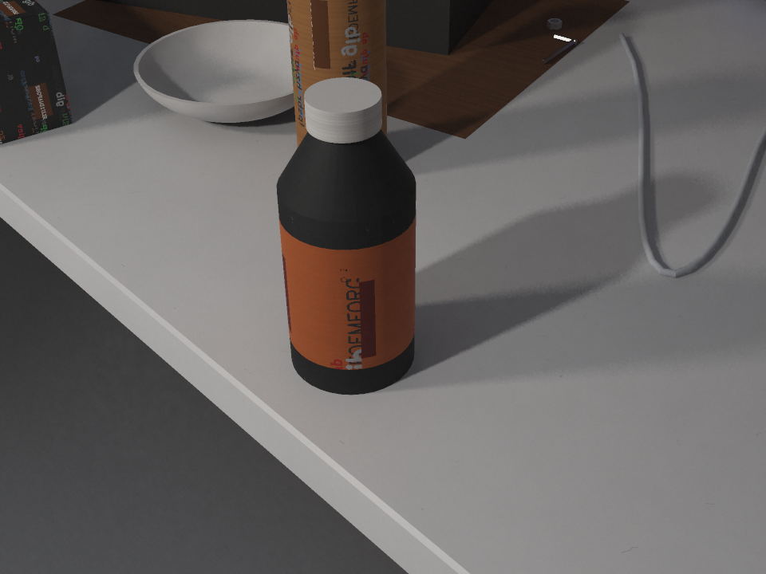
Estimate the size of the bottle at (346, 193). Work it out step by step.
Real span ≈ 13.8 cm
Edge pixels: (346, 77), (346, 394)
Span in pixels = 394 - 77 = 317 px
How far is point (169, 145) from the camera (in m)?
0.631
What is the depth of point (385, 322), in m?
0.432
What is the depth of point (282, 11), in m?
0.759
